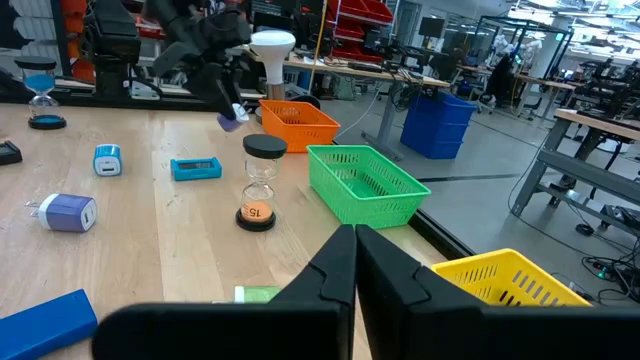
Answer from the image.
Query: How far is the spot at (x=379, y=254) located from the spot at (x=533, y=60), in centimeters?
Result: About 588.2 centimeters apart.
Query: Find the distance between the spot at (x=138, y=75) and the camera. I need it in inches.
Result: Roughly 26.5 inches from the viewpoint.
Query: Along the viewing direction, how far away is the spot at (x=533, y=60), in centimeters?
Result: About 471.9 centimeters.
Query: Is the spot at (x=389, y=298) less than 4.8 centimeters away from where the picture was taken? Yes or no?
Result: No
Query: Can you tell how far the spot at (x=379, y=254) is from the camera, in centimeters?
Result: I'd estimate 8.0 centimeters.
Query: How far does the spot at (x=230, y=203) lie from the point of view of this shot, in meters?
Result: I'd estimate 0.417 meters.
